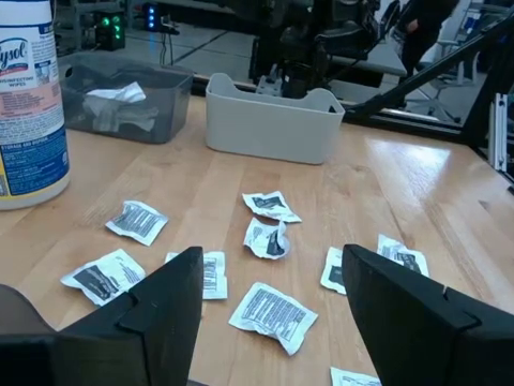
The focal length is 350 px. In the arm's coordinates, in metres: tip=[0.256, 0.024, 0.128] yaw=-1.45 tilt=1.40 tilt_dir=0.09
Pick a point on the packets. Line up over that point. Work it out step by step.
Packets: at (267, 311)
Spot straight below the gripper: below the image
Error right in the image ~ 0.030 m
Error up in the image ~ 0.099 m
Image right, in the arm's axes = (cos(yaw), sin(yaw)) = (cos(-1.45), sin(-1.45)) = (0.121, -0.993)
Image up, in the arm's axes = (-sin(yaw), cos(yaw)) = (0.993, 0.121)
Move = error right * image right + error up * image up = 0.030 * (0.121, -0.993) + 0.099 * (0.993, 0.121) = (0.102, -0.018) m
New position = tip + move = (0.256, 0.024) + (0.102, -0.018) = (0.358, 0.006) m
Distance to move = sqrt(0.102**2 + (-0.018)**2) = 0.104 m
Lined up before moving (within 0.02 m)? 0.104 >= 0.02, so no
